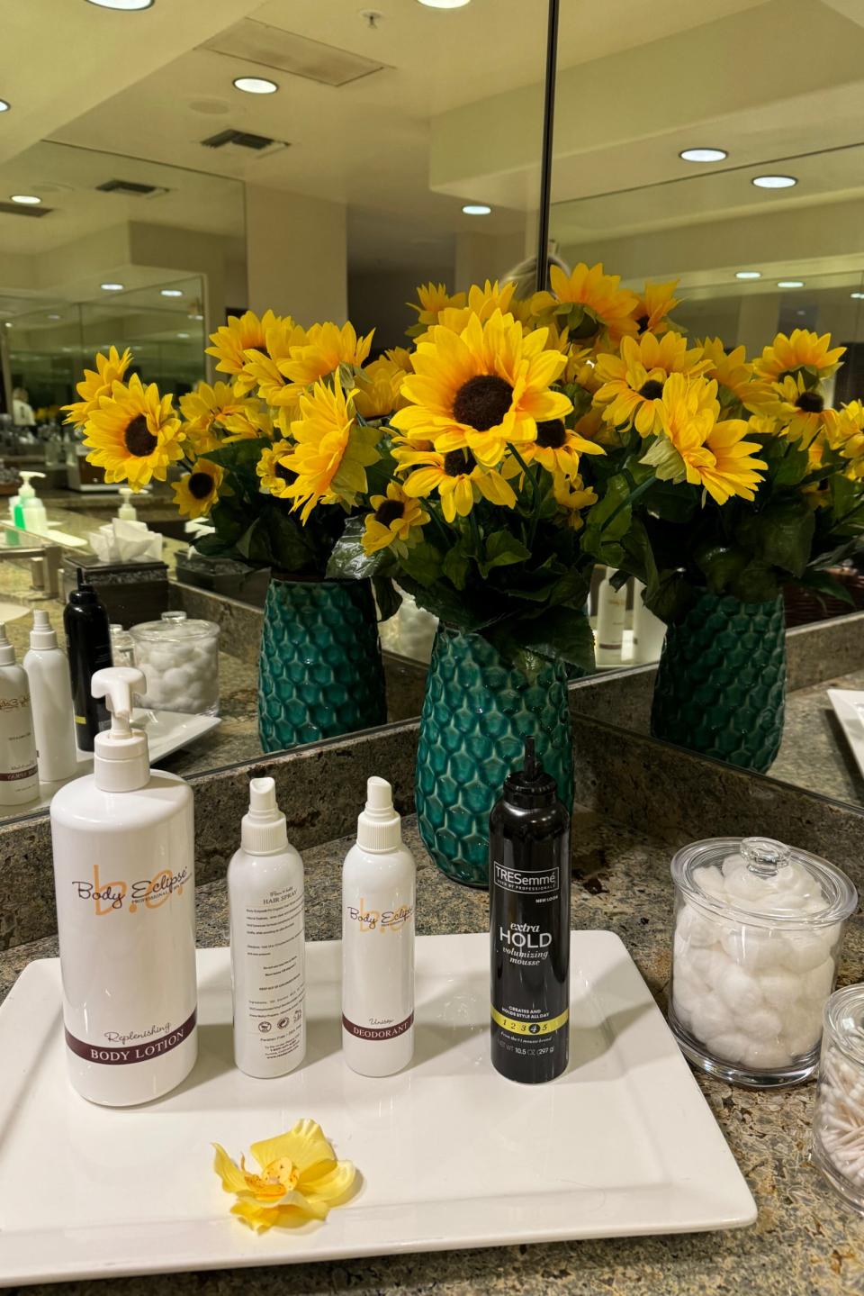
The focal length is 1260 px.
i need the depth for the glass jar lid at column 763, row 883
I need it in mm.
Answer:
Roughly 869 millimeters
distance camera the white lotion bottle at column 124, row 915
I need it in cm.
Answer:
Roughly 75.6 centimeters
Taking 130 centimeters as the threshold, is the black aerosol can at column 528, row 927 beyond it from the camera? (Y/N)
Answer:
N
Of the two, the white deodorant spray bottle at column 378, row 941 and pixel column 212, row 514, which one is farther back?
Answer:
Pixel column 212, row 514
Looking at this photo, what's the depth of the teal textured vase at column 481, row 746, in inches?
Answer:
Roughly 41.1 inches
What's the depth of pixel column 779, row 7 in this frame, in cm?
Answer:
Roughly 116.6 centimeters
